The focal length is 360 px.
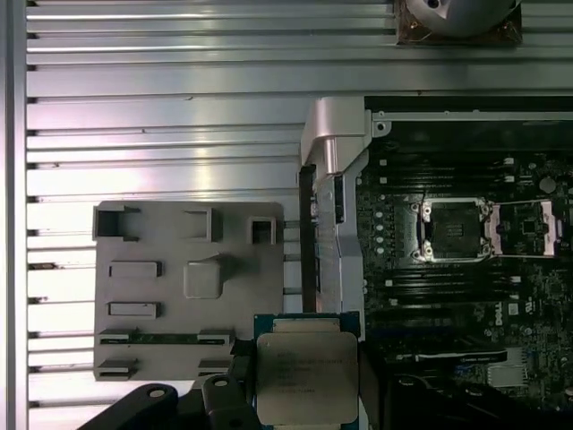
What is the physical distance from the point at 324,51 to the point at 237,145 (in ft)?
0.527

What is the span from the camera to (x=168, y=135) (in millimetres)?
427

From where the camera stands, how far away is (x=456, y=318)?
16.18 inches

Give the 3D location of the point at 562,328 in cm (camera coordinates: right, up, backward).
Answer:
(32.8, -12.8, -41.5)

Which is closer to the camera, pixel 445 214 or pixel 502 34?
pixel 445 214

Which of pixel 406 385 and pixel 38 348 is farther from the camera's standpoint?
pixel 38 348

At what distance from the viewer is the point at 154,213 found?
41.6 cm

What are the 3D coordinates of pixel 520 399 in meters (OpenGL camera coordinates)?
(0.277, -0.210, -0.412)

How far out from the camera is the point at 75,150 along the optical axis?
42.3 cm

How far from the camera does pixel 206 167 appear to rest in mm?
427

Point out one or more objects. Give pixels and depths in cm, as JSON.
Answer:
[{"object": "cpu", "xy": [306, 377], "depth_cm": 14.8}, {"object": "tray", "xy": [170, 242], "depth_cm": 41.4}, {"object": "socket", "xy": [452, 229], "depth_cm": 41.2}]

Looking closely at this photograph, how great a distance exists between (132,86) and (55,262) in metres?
0.230

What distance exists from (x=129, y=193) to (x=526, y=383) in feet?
1.704

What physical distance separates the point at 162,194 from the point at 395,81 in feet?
1.044

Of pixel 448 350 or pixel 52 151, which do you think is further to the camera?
pixel 52 151

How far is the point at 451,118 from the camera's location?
267 mm

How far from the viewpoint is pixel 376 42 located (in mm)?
443

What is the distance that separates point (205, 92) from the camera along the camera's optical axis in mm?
431
